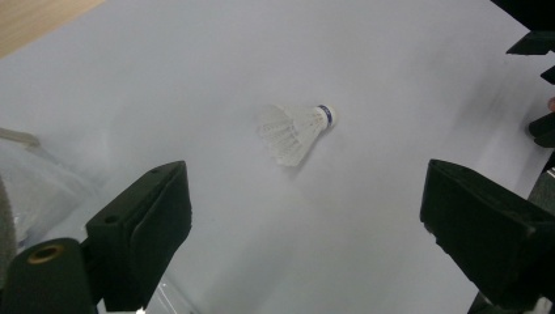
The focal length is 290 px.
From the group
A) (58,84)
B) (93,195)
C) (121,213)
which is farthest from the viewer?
(58,84)

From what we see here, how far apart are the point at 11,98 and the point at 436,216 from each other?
0.353 m

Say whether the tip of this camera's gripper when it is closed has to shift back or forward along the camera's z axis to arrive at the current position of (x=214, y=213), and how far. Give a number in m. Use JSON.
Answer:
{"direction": "forward", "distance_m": 0.151}

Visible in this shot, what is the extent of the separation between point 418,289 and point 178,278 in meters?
0.227

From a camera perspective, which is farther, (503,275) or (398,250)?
(398,250)

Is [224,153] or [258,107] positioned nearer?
[224,153]

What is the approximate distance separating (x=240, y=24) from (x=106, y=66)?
15.1 cm

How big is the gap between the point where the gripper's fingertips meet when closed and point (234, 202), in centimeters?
17.0

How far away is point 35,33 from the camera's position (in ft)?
0.939

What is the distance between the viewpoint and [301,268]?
0.264m

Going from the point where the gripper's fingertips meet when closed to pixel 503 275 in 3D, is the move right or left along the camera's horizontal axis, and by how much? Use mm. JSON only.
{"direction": "right", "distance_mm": 43}

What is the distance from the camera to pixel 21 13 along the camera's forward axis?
29.2cm

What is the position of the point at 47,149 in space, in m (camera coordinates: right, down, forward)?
(-0.209, -0.007, 0.255)

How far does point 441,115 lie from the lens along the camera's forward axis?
342mm

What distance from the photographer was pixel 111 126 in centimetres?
27.2

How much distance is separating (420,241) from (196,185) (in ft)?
0.766

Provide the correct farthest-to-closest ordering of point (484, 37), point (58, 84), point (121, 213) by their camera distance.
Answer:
point (484, 37) > point (58, 84) > point (121, 213)

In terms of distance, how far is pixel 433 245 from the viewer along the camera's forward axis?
0.962 feet

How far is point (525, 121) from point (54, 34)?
0.555 meters

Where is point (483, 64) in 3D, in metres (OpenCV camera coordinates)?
(0.275, -0.124, 0.377)

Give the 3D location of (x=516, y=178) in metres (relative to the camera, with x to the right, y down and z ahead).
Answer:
(0.282, 0.025, 0.333)

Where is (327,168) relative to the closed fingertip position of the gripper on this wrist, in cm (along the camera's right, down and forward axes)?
(4.3, 0.4, 18.5)

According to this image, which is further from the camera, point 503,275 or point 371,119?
point 371,119

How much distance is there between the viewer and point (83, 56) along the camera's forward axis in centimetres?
28.6

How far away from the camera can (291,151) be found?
0.296 m

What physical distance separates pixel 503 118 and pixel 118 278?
440 mm

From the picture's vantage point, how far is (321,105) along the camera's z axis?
319mm
